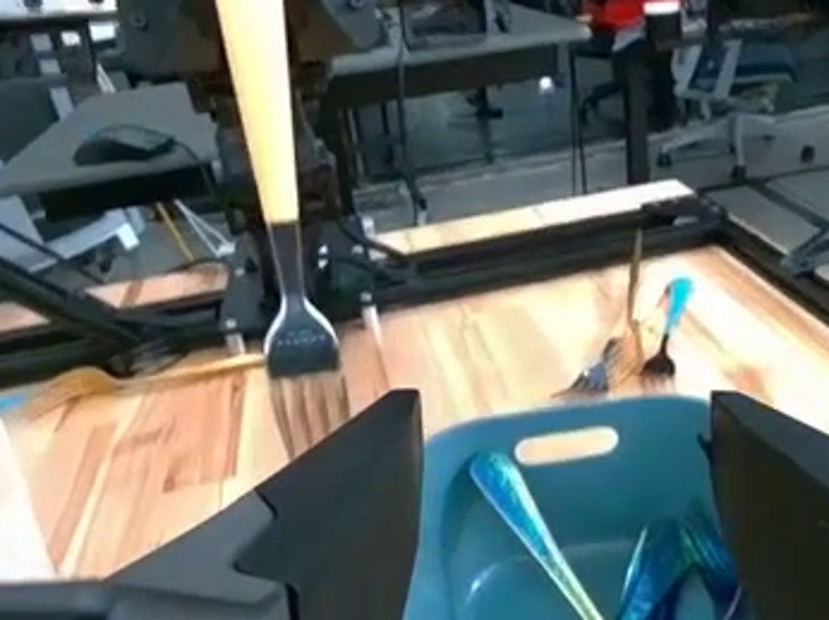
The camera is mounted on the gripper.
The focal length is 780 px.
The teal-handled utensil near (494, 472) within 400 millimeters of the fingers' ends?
Yep

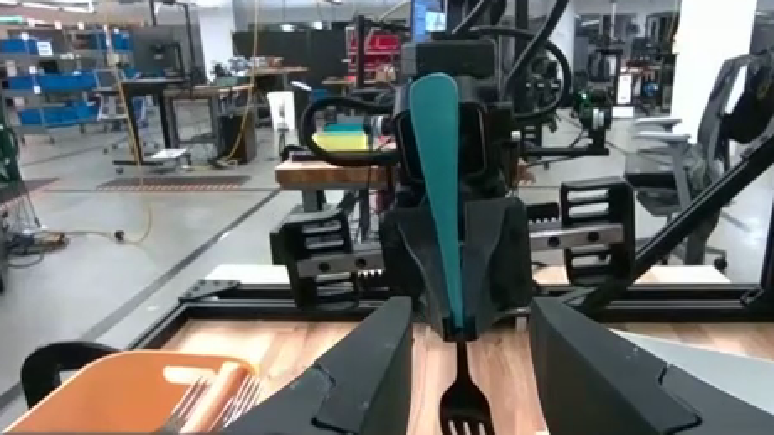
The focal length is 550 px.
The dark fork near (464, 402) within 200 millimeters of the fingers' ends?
Yep

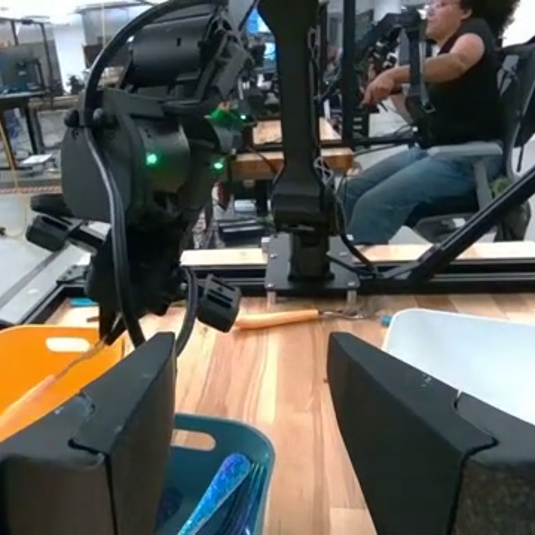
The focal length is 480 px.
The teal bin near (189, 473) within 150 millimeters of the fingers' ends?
Nope

